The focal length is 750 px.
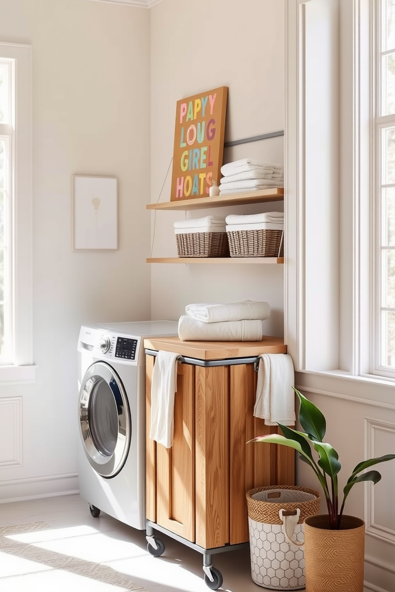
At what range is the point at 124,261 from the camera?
4.36 metres

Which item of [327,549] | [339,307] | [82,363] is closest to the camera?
[327,549]

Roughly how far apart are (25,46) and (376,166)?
2.12 m

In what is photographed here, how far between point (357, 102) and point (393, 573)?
179 cm

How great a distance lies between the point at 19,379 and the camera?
4.02 m

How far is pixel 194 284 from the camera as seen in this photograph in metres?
4.00

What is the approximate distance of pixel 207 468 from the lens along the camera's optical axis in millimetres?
2866

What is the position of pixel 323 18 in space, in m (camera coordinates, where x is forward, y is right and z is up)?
(3.03, 0.52, 1.13)

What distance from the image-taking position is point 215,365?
9.45 feet

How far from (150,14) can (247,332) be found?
225 cm

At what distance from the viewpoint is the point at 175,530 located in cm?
308

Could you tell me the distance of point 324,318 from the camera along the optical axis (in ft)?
10.2

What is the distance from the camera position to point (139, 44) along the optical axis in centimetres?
435

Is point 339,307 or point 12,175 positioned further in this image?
point 12,175

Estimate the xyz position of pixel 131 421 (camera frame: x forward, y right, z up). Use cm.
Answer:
(331, -29, -55)

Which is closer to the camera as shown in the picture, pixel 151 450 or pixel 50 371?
pixel 151 450

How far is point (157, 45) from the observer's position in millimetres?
4317

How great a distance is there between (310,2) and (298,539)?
2.11m

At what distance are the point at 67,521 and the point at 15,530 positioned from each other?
0.26m

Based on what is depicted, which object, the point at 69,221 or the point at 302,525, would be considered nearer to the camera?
the point at 302,525

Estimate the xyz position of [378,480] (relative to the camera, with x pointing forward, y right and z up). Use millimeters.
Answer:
(2563, 614, -627)

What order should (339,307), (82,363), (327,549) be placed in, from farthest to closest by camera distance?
(82,363) → (339,307) → (327,549)

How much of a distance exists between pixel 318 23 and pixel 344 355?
1.36 metres
